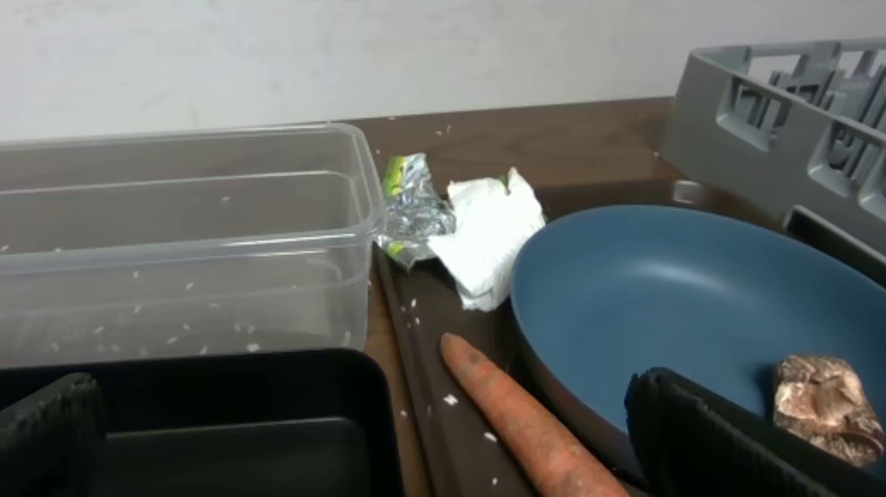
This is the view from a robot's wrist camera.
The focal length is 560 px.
### gripper to the carrot at pixel (575,484): go left or go right?
right

### In the wrist-mounted camera's frame, is an up or a down shift needed to point at the carrot at pixel (575,484)?
down

### What is the depth gap between the gripper fingertips and the brown food scrap at pixel (826,414), along the approach direction only?
0.119 metres

### Given the wrist camera frame, should the end effector be moved up or down to point directly at the brown food scrap at pixel (826,414)?
down

### Would the carrot at pixel (575,484) remain out ahead of the end effector after it moves 0.055 metres forward? Answer yes or no.
yes

### how far is the brown food scrap at pixel (826,414) off the gripper centerline, left or right?
right by 0.216 metres

